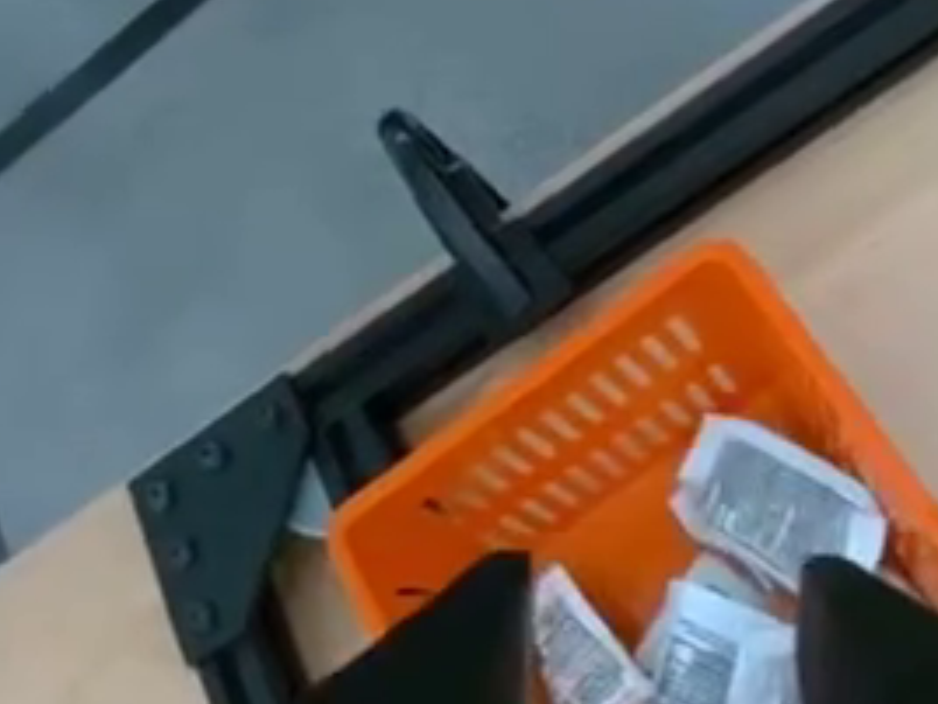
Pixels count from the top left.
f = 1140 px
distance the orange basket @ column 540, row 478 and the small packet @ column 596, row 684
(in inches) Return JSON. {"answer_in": 2.0}
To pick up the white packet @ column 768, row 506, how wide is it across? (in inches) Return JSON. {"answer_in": 1.1}
